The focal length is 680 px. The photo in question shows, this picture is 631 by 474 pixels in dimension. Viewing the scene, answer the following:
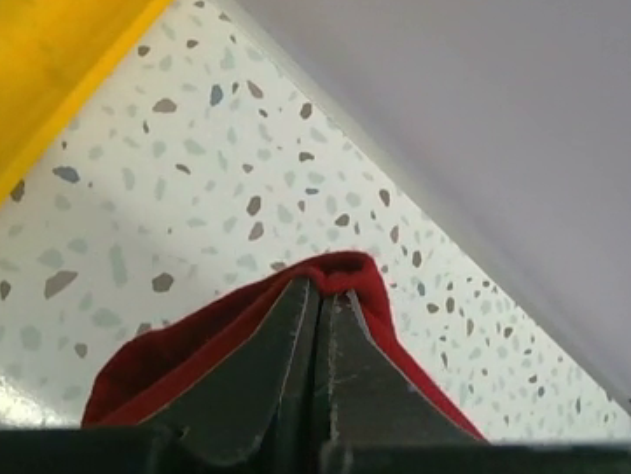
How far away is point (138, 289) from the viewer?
0.534 m

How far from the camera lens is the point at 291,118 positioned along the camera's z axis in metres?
0.655

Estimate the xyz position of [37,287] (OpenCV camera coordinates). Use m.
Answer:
(-0.192, 0.034, 0.487)

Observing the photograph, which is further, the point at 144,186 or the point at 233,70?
the point at 233,70

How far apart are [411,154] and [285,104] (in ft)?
0.526

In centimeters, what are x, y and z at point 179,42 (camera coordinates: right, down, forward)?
(-11.8, -16.9, 58.7)

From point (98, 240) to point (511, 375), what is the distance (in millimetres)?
523

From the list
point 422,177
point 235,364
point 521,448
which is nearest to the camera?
point 521,448

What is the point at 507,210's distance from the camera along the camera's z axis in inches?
29.52

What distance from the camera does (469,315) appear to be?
78.6cm

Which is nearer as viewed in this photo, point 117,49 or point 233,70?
point 117,49

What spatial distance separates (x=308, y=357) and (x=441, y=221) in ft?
2.276

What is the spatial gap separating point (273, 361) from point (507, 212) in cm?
69.3

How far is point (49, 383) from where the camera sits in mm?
484

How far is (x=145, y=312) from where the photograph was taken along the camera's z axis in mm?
536

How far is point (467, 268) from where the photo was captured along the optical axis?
797mm

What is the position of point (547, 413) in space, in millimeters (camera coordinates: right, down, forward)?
(293, 222, 860)

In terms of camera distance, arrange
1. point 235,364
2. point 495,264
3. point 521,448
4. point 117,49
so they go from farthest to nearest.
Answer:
point 495,264
point 117,49
point 235,364
point 521,448

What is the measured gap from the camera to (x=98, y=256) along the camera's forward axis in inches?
20.40

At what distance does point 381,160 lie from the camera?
2.392 feet

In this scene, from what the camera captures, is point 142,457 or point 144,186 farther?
point 144,186

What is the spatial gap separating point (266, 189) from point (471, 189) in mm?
247

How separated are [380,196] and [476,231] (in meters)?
0.153
